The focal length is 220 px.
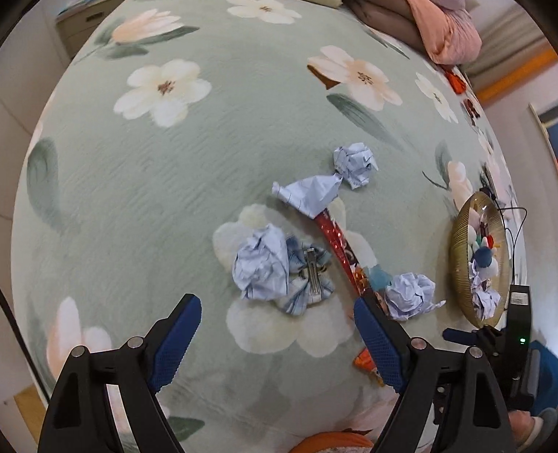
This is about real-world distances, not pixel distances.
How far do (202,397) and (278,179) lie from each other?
0.25 meters

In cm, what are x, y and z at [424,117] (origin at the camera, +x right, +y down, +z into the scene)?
(33.5, -25.5, 39.3)

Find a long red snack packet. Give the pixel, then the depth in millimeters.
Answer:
(336, 245), 223 millimeters

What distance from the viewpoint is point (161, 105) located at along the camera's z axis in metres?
0.22

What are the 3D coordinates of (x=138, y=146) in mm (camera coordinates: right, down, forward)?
(-157, -92, 206)

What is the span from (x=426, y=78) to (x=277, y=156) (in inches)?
26.54

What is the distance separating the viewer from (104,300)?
165 mm

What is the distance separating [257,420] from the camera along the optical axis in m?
0.18

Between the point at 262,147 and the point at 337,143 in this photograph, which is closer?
the point at 262,147

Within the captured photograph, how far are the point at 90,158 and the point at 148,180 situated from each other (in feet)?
0.30

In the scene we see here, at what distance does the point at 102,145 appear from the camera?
19.2 centimetres

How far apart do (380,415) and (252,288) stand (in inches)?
11.28

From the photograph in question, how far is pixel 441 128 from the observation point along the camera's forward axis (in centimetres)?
41.2

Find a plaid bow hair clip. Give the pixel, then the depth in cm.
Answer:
(309, 278), 21.9 cm

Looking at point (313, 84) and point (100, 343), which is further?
point (313, 84)

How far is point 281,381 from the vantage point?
0.20 metres

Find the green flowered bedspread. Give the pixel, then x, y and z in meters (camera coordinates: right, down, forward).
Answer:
(140, 197), at (-0.141, -0.031, 0.197)

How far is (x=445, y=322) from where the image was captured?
0.29 metres

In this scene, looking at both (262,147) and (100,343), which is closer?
(100,343)

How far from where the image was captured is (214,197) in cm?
22.0

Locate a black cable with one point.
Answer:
(515, 227)
